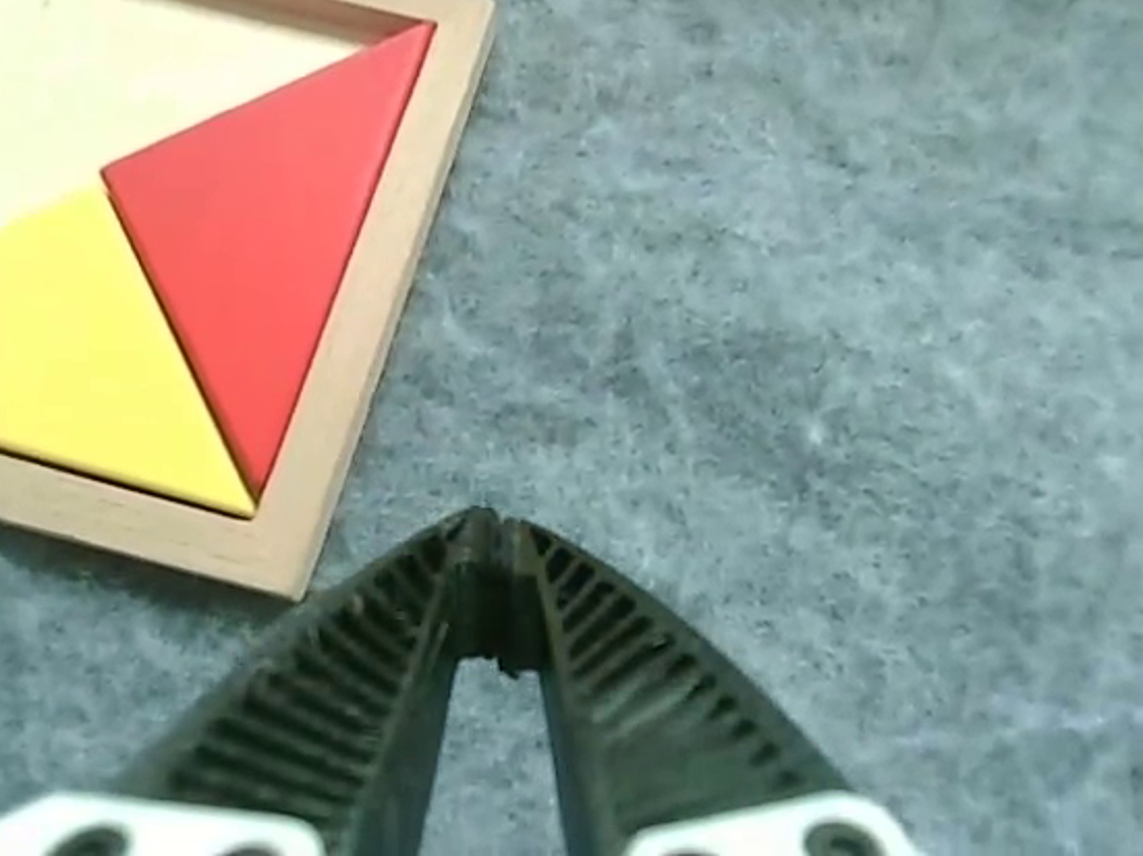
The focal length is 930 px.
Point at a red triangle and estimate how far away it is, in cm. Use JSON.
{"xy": [279, 204], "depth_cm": 16.6}
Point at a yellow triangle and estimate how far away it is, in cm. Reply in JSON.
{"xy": [40, 328], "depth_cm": 15.6}
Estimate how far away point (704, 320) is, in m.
0.17
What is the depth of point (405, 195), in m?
0.17
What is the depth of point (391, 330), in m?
0.16
